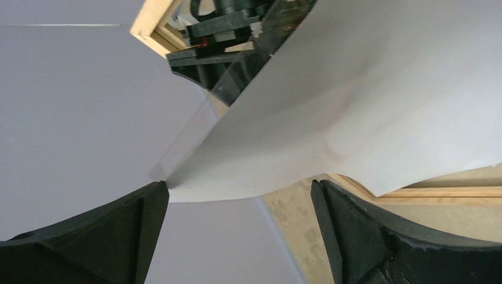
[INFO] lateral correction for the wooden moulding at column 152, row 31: left
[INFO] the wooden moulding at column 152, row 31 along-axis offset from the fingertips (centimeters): 14
